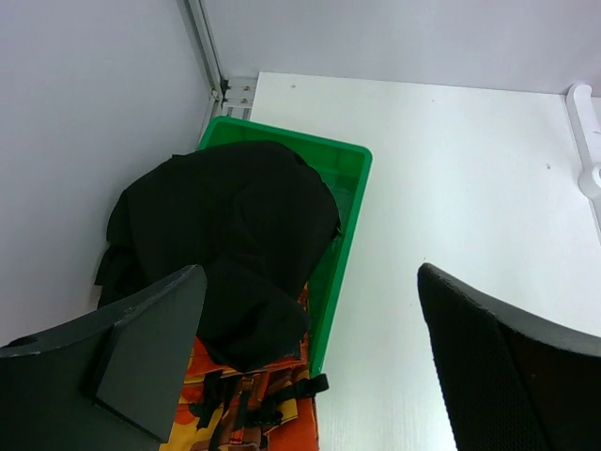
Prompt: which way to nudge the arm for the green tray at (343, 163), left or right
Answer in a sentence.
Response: I'm going with right.

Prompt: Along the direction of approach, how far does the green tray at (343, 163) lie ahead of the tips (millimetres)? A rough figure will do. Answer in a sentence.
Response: That'd be 346 millimeters.

